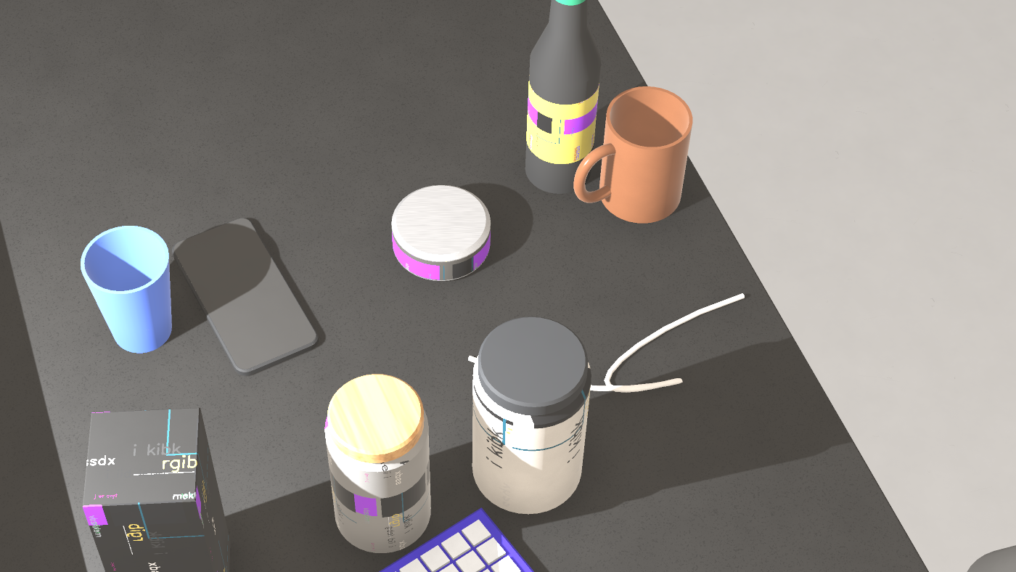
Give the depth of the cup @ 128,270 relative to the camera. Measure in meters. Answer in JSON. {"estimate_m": 1.39}
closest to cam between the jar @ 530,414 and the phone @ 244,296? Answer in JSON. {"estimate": "jar"}
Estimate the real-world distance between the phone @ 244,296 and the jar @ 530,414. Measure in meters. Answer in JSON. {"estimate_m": 0.34}
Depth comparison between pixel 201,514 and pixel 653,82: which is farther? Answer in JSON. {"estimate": "pixel 653,82"}
